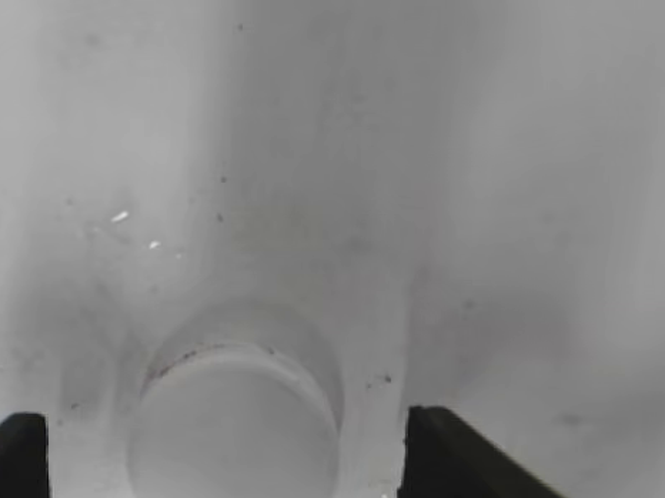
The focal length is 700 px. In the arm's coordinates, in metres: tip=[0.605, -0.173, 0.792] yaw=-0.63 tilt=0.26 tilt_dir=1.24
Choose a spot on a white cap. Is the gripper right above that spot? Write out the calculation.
White cap: at (231, 450)
Spot straight below the gripper: (231, 435)
Error right in the picture ~ 0.000 m
Error up in the picture ~ -0.003 m
Picture right, in the arm's axes = (cos(yaw), sin(yaw)) = (cos(-0.63), sin(-0.63)) = (0.808, -0.589)
Picture up, in the arm's axes = (-sin(yaw), cos(yaw)) = (0.589, 0.808)
Move = error right * picture right + error up * picture up = 0.000 * (0.808, -0.589) + (-0.003) * (0.589, 0.808) = (-0.002, -0.002) m
Goal = tip + move = (0.605, -0.173) + (-0.002, -0.002) = (0.603, -0.175) m
Distance to move = sqrt((-0.002)**2 + (-0.002)**2) = 0.003 m
Lined up (within 0.02 m)? 0.003 < 0.02, so yes
